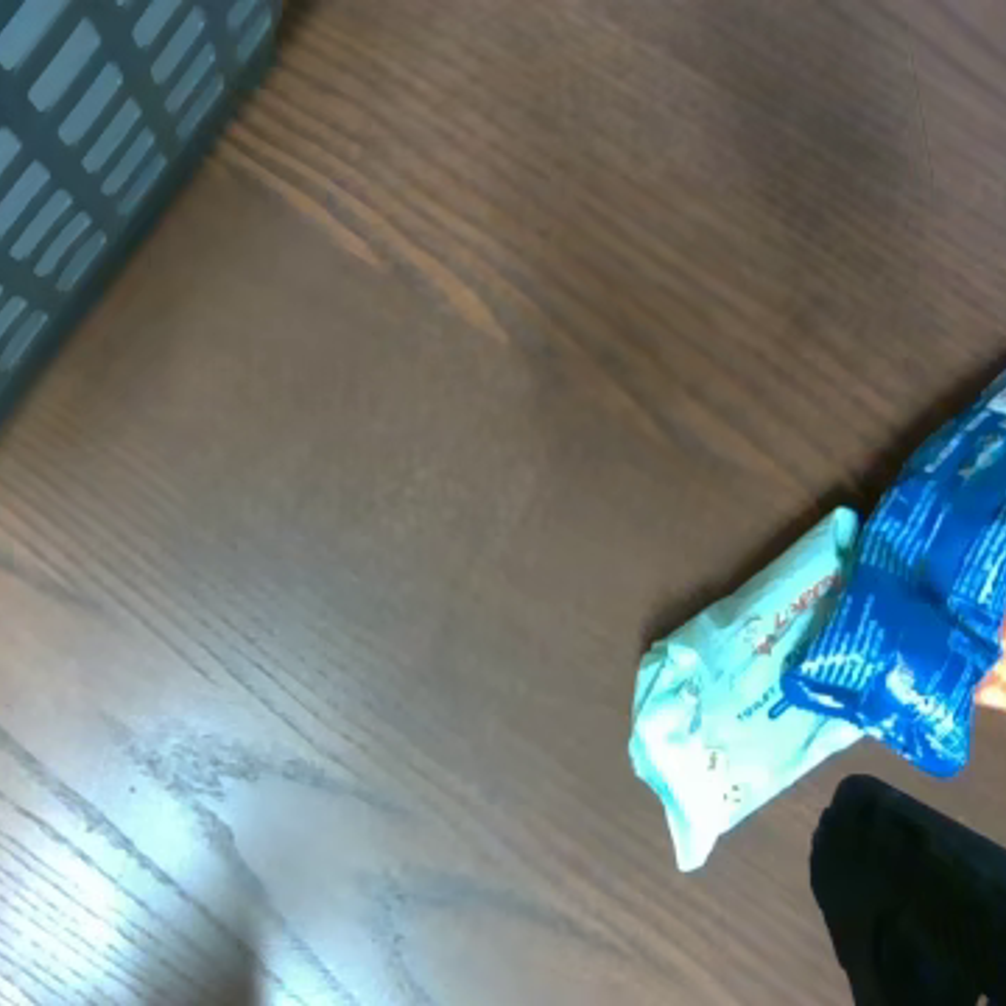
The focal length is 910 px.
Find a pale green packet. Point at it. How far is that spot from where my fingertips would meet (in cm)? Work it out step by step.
Where the fingertips would meet: pixel (368, 826), depth ≈ 9.5 cm
Pale green packet: pixel (722, 744), depth ≈ 32.5 cm
Forward = object depth − fingertip depth = 32.5 − 9.5 = 23.0 cm
Right of the fingertips ≈ 12.5 cm
Down from the fingertips ≈ 5.2 cm
Total distance = √(forward² + right² + down²) = √(23.0² + 12.5² + 5.2²) = 26.7 cm
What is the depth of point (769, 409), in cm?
36.5
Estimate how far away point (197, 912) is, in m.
0.37
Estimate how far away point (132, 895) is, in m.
0.37
